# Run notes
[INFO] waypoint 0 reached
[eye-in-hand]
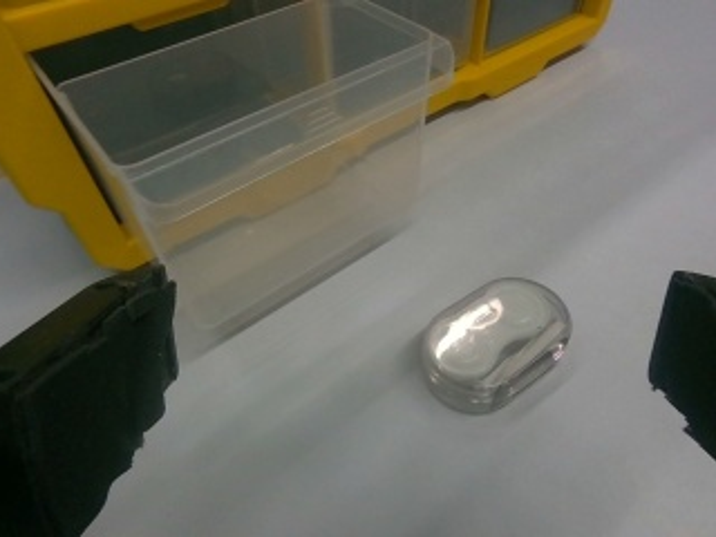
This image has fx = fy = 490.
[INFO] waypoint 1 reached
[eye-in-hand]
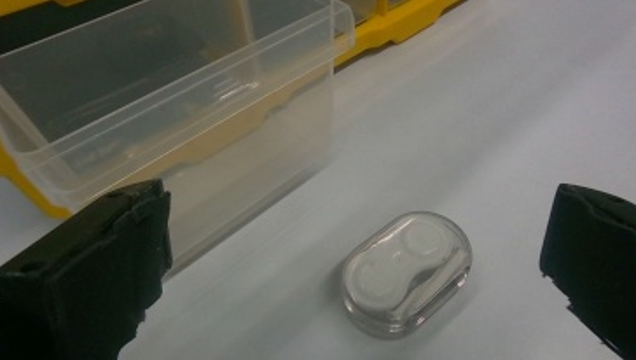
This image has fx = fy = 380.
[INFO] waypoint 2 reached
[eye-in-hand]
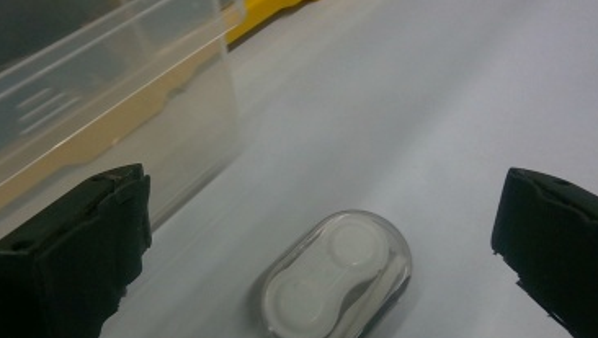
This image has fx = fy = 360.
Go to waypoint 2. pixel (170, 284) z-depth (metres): 0.15
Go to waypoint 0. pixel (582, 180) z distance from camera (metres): 0.27
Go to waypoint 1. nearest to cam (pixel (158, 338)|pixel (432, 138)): pixel (158, 338)
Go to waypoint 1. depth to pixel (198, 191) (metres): 0.15
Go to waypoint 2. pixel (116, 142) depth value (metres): 0.18
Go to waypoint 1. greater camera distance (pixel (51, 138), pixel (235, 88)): pixel (51, 138)
